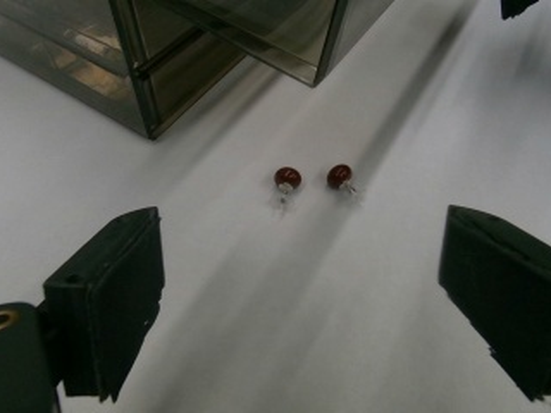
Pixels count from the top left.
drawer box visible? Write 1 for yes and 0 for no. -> 1
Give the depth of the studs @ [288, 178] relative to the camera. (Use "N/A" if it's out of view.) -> 155 millimetres from the camera.
